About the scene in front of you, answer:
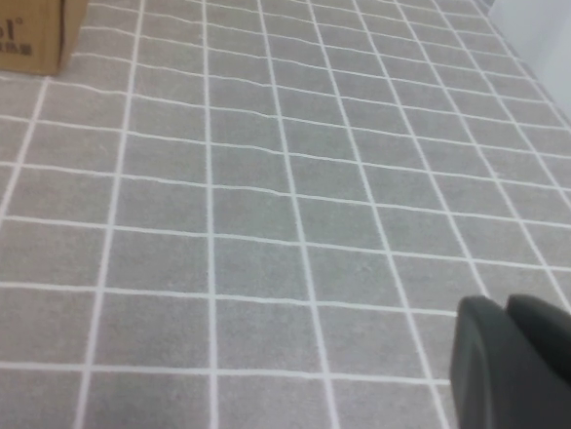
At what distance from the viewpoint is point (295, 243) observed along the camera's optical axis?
30.0cm

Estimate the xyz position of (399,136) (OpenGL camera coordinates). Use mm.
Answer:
(76, 53, -401)

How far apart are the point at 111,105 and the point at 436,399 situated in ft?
0.812

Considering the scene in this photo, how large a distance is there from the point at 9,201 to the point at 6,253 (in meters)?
0.035

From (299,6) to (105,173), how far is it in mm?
296

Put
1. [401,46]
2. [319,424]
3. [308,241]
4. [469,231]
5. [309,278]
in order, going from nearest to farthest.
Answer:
[319,424], [309,278], [308,241], [469,231], [401,46]

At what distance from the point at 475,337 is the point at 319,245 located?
20.7 centimetres

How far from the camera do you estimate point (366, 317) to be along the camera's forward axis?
271 mm

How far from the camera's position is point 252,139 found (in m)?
0.364

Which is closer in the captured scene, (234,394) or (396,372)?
(234,394)

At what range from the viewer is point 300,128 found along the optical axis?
38.4 centimetres

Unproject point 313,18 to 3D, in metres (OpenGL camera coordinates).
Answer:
(0.024, 0.170, -0.522)

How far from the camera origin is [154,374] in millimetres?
226

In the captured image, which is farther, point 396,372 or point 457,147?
point 457,147

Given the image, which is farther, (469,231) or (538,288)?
(469,231)

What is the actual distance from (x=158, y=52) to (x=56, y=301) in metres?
0.232

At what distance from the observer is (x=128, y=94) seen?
372 mm

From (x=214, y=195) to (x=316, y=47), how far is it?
0.215 meters

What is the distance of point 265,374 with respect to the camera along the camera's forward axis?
0.775 feet

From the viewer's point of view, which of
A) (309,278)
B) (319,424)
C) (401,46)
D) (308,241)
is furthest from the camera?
(401,46)

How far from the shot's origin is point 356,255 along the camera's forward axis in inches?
11.89

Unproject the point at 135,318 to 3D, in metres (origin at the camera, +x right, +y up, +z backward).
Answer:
(-0.062, -0.043, -0.245)

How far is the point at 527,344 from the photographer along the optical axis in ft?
0.289
